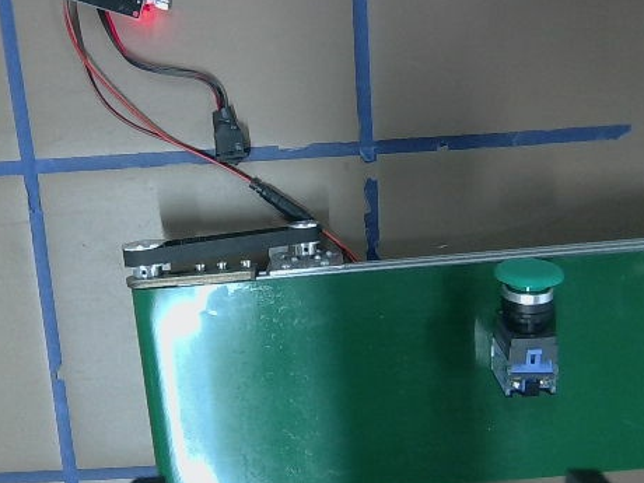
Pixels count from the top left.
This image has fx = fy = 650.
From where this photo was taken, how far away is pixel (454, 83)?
17.9 inches
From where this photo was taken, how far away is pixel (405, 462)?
16.7 inches
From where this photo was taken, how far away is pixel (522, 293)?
14.8 inches
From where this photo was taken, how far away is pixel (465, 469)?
16.8 inches
